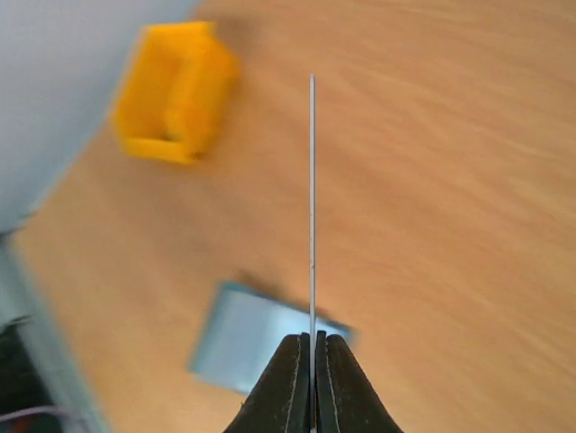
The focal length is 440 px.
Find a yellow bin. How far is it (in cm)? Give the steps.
Pixel: (186, 85)
Edge pixels: (151, 157), (198, 22)
Apparent span = √((198 - 151)² + (157 - 22)²) = 143 px
True span ≈ 18.8 cm
Depth = focal length · true span / apparent span = 440 · 18.8 / 143 = 57.8 cm
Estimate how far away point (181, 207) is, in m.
0.580
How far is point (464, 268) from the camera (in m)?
0.409
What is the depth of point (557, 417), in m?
0.343
